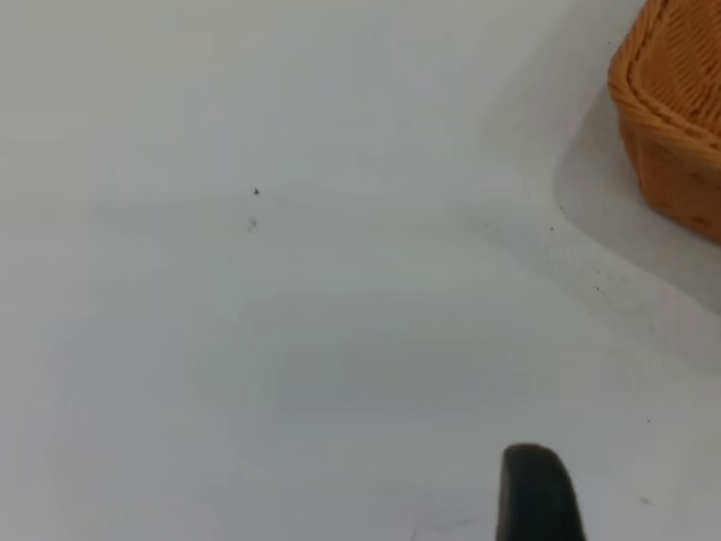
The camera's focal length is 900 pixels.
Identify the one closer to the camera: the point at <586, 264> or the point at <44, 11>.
The point at <586, 264>.
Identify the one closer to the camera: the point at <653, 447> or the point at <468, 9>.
The point at <653, 447>.
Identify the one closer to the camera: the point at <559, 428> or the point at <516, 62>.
The point at <559, 428>.
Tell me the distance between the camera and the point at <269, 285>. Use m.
About 0.485 meters.
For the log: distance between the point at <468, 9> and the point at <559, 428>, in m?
About 0.276 meters.
